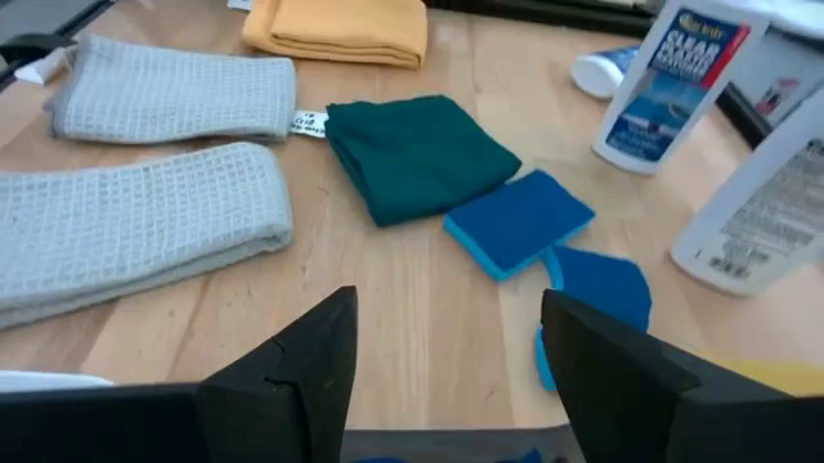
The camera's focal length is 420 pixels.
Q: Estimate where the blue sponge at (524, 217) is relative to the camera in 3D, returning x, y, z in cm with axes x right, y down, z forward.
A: (8.4, -1.3, 31.5)
